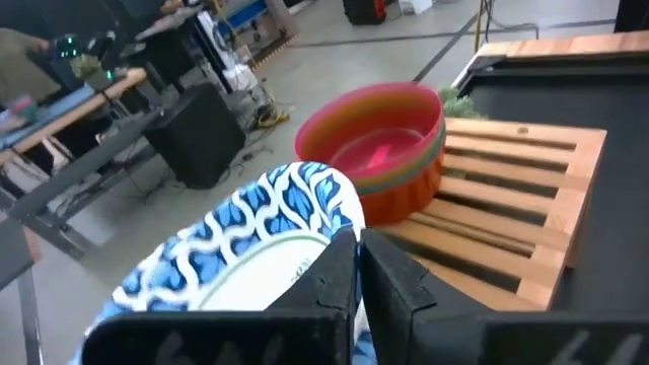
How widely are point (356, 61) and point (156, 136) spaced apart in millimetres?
1985

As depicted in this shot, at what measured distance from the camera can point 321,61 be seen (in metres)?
3.58

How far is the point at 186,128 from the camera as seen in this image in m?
2.24

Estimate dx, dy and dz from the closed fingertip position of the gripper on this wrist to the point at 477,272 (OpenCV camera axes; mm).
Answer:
(91, 39, 112)

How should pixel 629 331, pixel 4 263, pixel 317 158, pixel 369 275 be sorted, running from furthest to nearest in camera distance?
pixel 4 263 → pixel 317 158 → pixel 369 275 → pixel 629 331

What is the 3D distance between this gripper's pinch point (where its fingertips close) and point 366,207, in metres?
0.14

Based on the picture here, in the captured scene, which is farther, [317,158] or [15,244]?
[15,244]

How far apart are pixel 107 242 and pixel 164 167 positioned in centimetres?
81.4

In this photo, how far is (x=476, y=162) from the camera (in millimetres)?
280

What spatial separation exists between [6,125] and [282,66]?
2574mm

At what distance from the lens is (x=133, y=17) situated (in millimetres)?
2831

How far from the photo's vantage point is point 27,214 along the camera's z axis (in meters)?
2.12

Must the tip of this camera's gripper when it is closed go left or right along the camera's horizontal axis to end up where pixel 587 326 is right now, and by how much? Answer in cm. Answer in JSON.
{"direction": "right", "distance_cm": 1.8}

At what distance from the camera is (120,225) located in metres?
2.42

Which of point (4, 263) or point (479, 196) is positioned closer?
point (479, 196)

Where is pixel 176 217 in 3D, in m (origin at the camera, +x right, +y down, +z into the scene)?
(-1.030, 0.215, 2.239)

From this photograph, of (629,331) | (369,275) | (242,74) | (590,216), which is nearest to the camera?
(629,331)

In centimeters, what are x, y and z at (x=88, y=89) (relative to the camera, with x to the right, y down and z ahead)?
(-176.7, -71.3, 240.4)

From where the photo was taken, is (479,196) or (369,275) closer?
(369,275)

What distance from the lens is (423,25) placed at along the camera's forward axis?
10.706ft

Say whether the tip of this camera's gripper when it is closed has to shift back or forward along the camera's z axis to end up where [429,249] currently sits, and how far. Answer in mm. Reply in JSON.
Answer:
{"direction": "forward", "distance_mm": 131}

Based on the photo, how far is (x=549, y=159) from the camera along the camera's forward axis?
0.26 meters

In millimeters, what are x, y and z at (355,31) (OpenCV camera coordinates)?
(331, -1824, 3870)

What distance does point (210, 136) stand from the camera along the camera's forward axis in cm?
243.4

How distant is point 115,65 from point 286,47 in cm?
231.2

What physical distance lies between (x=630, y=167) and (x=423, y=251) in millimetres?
364

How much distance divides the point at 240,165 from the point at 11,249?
209.3 cm
